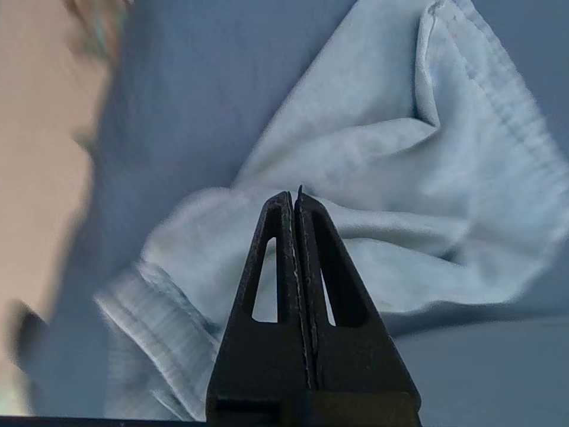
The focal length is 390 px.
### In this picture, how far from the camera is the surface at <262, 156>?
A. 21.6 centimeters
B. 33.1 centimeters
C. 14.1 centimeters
B

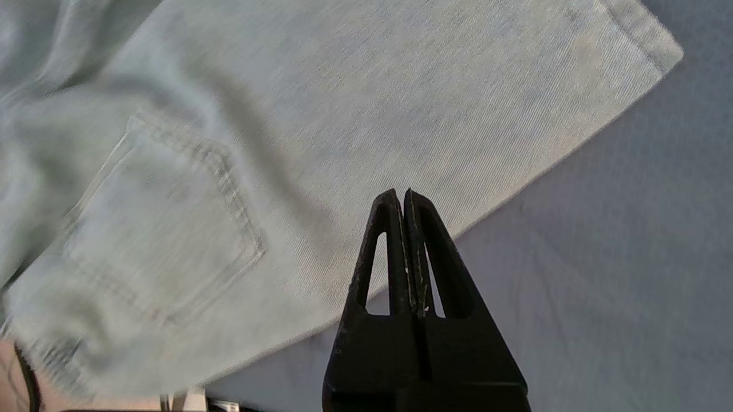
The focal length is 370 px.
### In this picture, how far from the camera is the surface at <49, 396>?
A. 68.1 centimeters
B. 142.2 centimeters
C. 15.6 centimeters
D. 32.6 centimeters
D

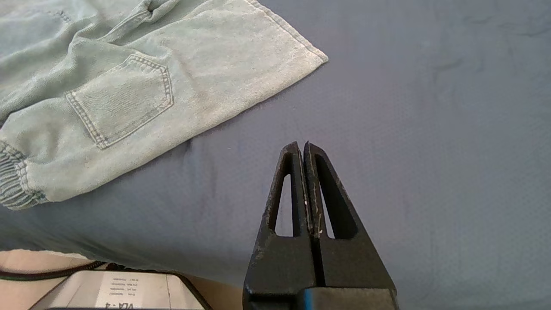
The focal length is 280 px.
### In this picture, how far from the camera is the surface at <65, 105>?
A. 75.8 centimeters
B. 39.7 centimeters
B

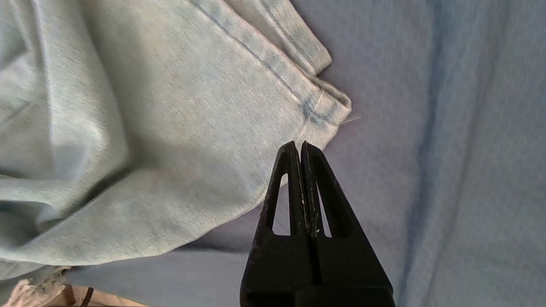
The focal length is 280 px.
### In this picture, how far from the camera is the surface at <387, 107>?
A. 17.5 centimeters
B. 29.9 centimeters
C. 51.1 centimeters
A

